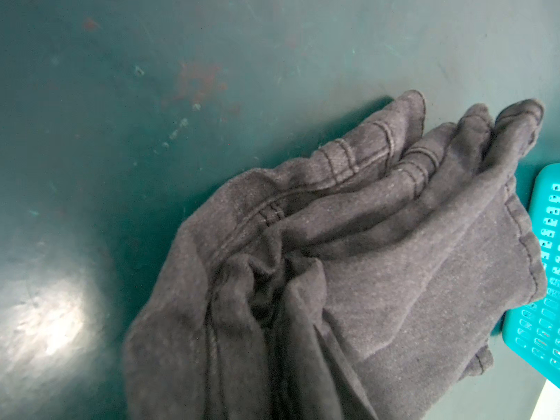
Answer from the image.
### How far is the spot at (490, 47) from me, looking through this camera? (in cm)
About 18 centimetres.

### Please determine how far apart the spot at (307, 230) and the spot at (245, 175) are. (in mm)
It comes to 34 millimetres.

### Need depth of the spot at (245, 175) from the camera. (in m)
Approximately 0.10 metres.

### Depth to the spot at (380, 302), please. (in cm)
I'd estimate 11 centimetres.

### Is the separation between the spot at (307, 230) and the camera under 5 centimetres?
No.

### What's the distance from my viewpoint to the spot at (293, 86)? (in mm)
Roughly 104 millimetres.

